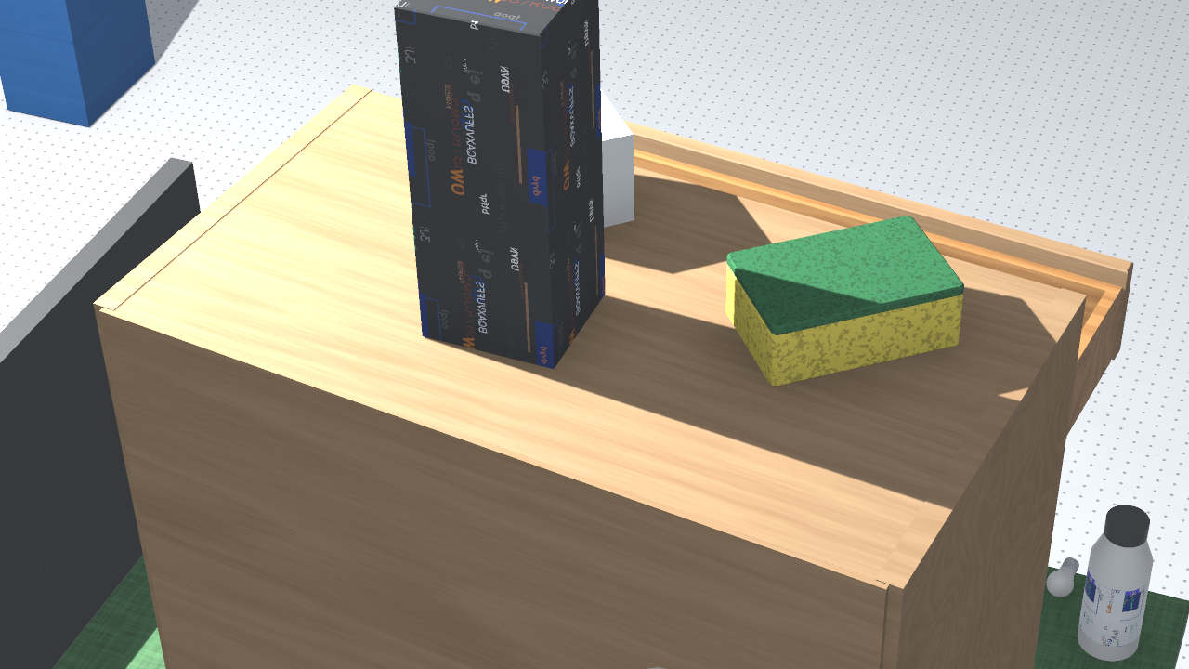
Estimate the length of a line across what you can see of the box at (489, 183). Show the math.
Physical size ≈ 10.2 cm
Edges: (410, 185), (602, 181)
Size in pixels = √((602 − 410)² + (185 − 181)²) = 192 px
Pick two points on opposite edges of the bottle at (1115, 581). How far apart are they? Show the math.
Physical size ≈ 4.3 cm
Edges: (1086, 577), (1148, 587)
Size in pixels = √((1148 − 1086)² + (587 − 577)²) = 63 px
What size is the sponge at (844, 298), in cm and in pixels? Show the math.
Physical size ≈ 11.9 cm
Edges: (732, 323), (956, 274)
Size in pixels = √((956 − 732)² + (323 − 274)²) = 229 px
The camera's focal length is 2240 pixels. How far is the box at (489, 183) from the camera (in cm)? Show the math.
Depth = focal length × physical size ÷ size in pixels = 2240 × 10.2 ÷ 192 = 119.0 cm
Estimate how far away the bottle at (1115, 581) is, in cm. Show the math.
Depth = focal length × physical size ÷ size in pixels = 2240 × 4.3 ÷ 63 = 152.9 cm
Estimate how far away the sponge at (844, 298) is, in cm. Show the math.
Depth = focal length × physical size ÷ size in pixels = 2240 × 11.9 ÷ 229 = 116.4 cm
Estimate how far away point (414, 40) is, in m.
1.074
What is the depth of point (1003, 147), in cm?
334.3
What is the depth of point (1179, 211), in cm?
320.2
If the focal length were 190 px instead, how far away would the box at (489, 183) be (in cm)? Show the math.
Depth = focal length × physical size ÷ size in pixels = 190 × 10.2 ÷ 192 = 10.1 cm
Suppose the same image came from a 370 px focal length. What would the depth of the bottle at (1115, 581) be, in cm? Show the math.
Depth = focal length × physical size ÷ size in pixels = 370 × 4.3 ÷ 63 = 25.3 cm
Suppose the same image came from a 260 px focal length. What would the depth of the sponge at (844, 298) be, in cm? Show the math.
Depth = focal length × physical size ÷ size in pixels = 260 × 11.9 ÷ 229 = 13.5 cm
